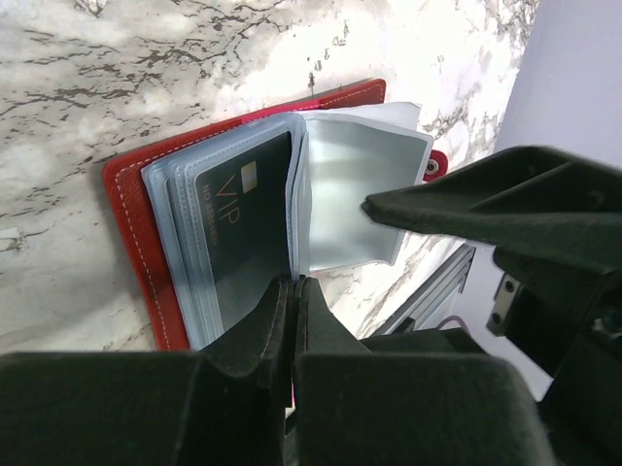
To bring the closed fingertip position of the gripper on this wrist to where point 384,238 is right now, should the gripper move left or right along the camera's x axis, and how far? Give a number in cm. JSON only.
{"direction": "right", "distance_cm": 4.6}

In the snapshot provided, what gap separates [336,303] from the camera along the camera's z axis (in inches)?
11.54

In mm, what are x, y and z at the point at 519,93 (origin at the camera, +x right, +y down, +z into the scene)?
(263, -185, 484)

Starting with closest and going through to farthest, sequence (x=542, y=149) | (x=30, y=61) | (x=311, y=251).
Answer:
(x=30, y=61) → (x=542, y=149) → (x=311, y=251)

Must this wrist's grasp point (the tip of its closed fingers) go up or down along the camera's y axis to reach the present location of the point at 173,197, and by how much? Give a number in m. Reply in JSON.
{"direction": "up", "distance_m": 0.032}

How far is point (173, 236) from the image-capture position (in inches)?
5.32

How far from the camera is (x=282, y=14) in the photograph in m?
0.149

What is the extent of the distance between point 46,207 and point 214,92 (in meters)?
0.067

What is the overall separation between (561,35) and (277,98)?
44.2 cm

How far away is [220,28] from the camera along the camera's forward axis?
5.15 inches

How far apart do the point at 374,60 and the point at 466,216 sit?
12.4 cm

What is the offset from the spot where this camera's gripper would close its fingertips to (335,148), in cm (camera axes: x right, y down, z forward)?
(1.7, -6.1, 3.1)

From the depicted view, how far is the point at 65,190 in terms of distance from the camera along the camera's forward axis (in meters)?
0.111

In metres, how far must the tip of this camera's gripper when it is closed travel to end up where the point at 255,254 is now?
0.026

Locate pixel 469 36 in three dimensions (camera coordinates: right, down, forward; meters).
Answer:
(0.125, -0.162, 0.304)

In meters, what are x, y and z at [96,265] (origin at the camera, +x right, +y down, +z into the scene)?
(-0.074, 0.009, 0.128)

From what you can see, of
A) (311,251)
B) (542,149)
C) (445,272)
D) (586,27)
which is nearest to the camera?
(542,149)

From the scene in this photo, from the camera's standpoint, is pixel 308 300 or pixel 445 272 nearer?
pixel 308 300

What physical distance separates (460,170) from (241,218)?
0.091 metres

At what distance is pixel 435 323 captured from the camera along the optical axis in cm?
61.6

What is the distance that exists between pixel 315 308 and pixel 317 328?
0.015 meters

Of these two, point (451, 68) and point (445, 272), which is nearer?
point (451, 68)

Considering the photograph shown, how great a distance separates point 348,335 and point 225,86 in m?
0.104

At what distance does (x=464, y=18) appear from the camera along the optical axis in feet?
0.929

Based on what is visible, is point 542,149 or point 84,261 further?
point 542,149

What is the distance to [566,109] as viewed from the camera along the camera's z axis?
461mm

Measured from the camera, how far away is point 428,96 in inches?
11.15
